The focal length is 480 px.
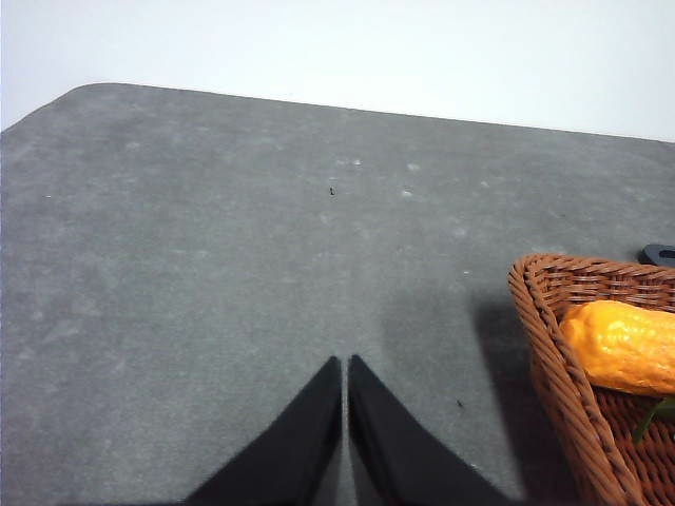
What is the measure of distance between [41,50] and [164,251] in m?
0.500

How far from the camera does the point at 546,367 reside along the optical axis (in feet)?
0.722

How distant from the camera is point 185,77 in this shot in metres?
0.691

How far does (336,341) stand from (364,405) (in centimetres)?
20.9

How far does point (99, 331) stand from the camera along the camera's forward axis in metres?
0.287

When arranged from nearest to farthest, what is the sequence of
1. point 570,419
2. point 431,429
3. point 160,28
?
point 570,419 < point 431,429 < point 160,28

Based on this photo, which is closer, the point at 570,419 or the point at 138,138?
the point at 570,419

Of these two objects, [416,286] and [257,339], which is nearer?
[257,339]

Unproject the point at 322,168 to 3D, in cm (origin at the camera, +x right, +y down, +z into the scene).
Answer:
(-3.2, -9.3, 53.0)

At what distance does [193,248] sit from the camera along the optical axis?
1.218ft

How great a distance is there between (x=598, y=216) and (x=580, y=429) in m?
0.377

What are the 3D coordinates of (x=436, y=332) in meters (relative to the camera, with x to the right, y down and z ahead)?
(0.057, 0.054, 0.323)

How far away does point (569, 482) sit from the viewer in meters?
0.239

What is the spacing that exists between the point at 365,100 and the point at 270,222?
0.375 m

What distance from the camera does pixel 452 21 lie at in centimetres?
66.3

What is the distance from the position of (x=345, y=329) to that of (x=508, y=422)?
0.112m

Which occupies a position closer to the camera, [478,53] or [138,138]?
[138,138]

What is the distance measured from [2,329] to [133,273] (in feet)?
0.269

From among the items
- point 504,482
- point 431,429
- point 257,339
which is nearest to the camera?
point 504,482

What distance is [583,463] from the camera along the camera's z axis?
0.594 ft

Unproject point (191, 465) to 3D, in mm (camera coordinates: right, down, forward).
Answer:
(-74, 99, 224)

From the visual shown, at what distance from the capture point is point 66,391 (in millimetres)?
249

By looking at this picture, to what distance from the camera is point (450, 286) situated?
0.370 metres
